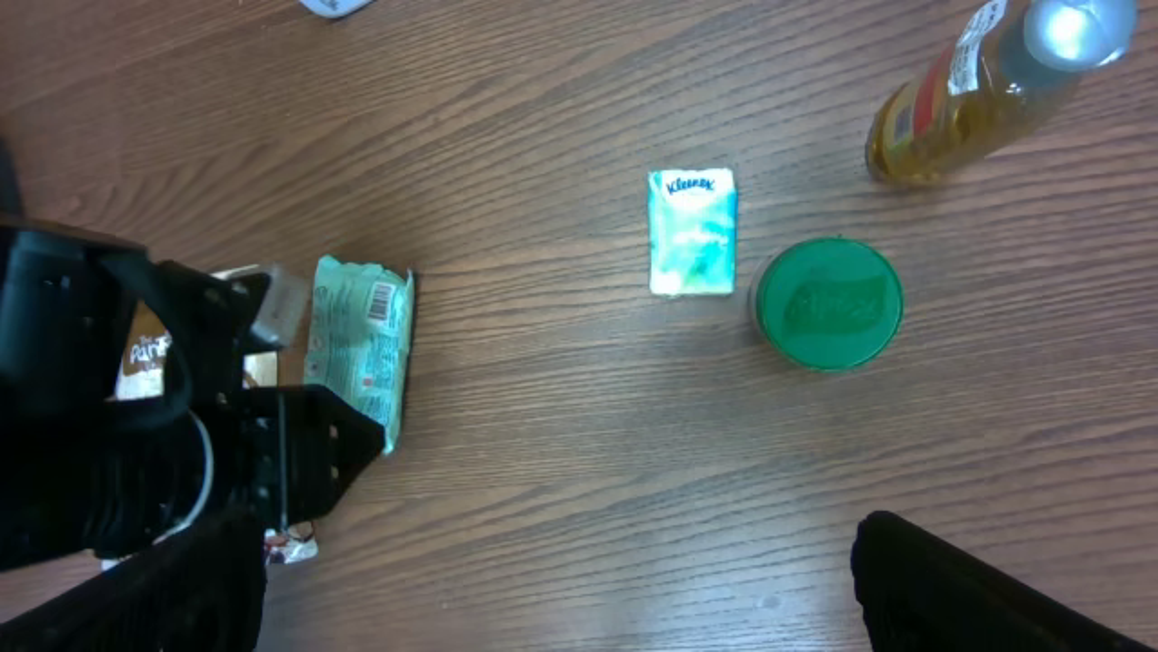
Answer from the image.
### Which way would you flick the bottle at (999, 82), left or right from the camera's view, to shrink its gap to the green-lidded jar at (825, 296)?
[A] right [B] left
B

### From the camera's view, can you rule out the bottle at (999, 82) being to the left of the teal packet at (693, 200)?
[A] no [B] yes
B

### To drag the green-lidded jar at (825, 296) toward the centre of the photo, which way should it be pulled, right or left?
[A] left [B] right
A

